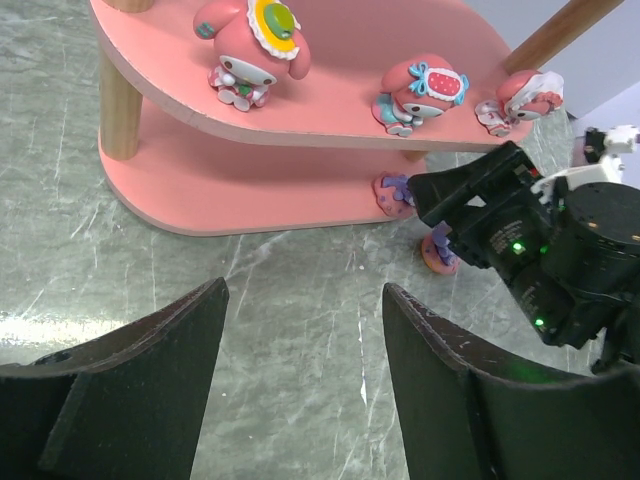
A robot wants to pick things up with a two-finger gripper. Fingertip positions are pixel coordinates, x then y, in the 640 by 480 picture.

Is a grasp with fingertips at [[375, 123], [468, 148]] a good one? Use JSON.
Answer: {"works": false, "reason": "slips"}

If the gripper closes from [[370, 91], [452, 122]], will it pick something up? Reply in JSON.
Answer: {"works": true}

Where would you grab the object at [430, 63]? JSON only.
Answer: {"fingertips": [[364, 91], [457, 117]]}

